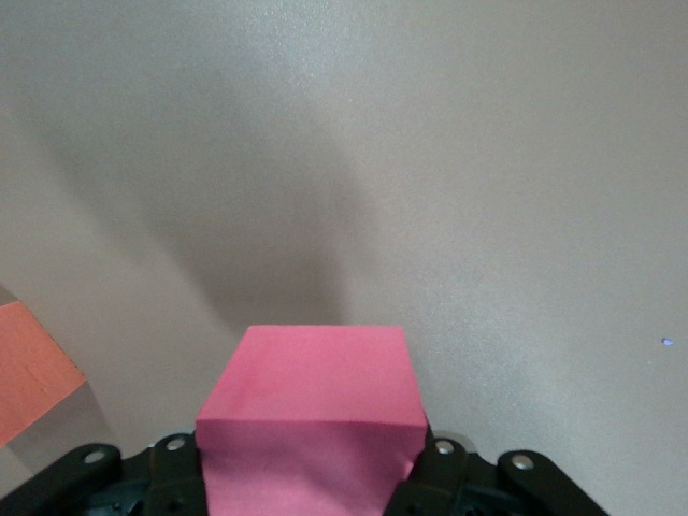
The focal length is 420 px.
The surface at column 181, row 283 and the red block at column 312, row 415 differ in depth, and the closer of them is the red block at column 312, row 415.
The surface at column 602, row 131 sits 21.0 cm from the camera.
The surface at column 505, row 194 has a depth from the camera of 21.7 cm.
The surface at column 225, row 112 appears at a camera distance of 21.1 cm.
